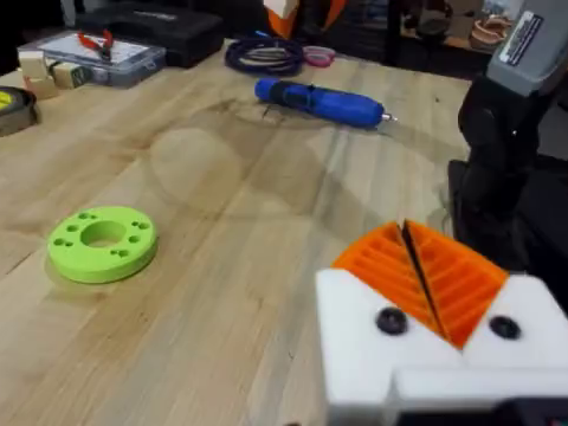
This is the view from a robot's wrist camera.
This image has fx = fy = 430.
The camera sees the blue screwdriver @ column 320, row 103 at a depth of 64.4cm.
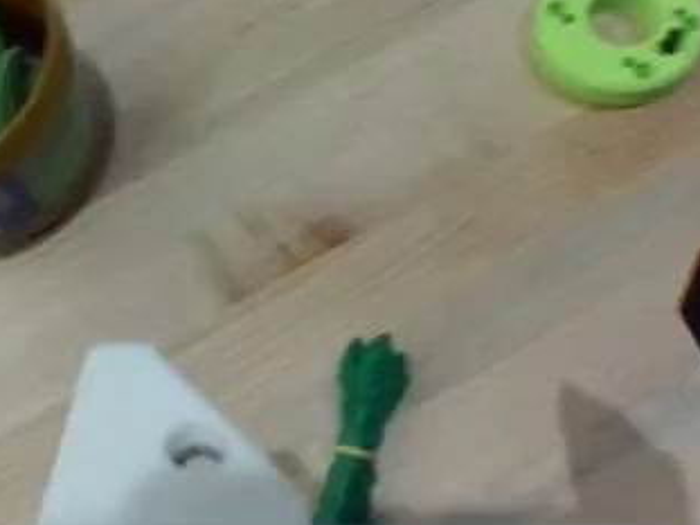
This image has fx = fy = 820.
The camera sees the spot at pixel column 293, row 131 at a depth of 44.7cm.
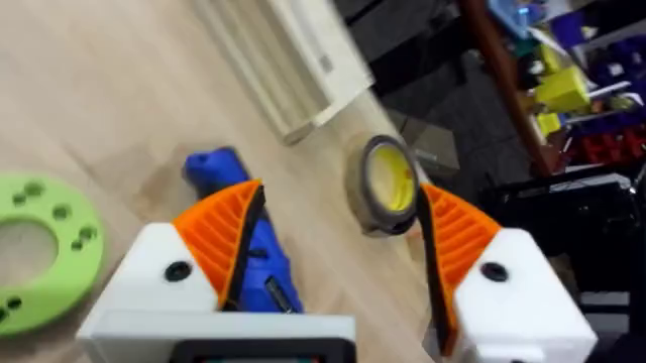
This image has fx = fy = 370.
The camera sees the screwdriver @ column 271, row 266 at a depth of 28.5cm.
